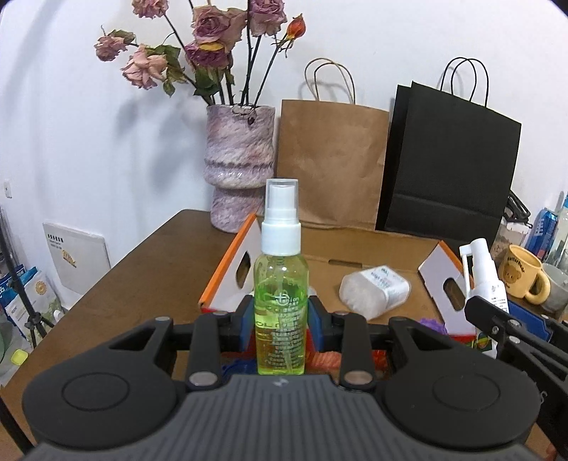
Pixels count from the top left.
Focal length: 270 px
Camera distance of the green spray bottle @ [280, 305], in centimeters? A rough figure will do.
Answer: 13
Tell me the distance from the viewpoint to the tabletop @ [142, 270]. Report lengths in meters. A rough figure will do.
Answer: 0.37
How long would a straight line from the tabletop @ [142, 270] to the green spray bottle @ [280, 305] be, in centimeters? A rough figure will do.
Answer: 33
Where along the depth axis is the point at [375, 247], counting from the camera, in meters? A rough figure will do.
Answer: 0.42
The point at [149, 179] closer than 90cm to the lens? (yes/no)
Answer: Yes.
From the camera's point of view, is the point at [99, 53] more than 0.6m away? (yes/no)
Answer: No.
